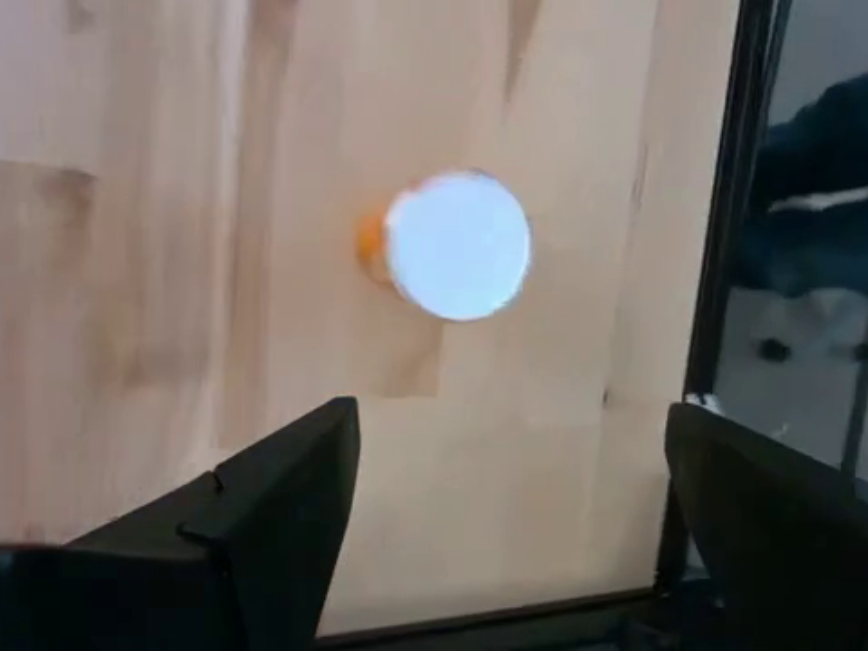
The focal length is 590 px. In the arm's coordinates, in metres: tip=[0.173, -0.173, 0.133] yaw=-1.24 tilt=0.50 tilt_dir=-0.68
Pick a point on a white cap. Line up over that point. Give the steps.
White cap: pixel (458, 250)
Spot straight below the gripper: (347, 349)
Offset right in the picture ≈ 0.019 m
Offset up in the picture ≈ 0.037 m
Picture right, in the arm's axes = (cos(yaw), sin(yaw)) = (cos(-1.24), sin(-1.24)) = (0.325, -0.946)
Picture up, in the arm's axes = (-sin(yaw), cos(yaw)) = (0.946, 0.325)
Move = offset right × picture right + offset up × picture up = 0.019 × (0.325, -0.946) + 0.037 × (0.946, 0.325) = (0.041, -0.006) m
Goal = tip + move = (0.173, -0.173) + (0.041, -0.006) = (0.214, -0.179) m
Distance to move = √(0.041² + (-0.006)²) = 0.041 m
Lined up before the move (within 0.02 m)? 0.041 ≥ 0.02, so no
